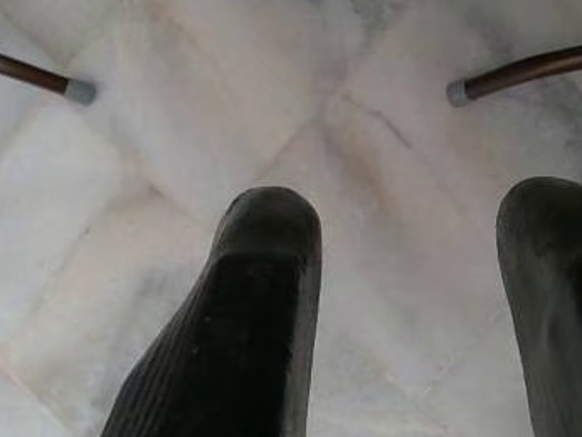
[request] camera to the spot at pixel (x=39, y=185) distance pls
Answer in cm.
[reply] 81.8 cm
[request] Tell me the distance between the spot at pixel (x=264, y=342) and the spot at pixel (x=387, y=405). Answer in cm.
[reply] 64.0 cm
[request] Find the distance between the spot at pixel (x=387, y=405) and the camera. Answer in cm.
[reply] 67.3 cm
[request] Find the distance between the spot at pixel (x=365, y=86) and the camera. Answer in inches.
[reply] 29.0 in
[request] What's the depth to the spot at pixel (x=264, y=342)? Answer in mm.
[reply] 63 mm
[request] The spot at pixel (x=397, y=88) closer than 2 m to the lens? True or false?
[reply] true
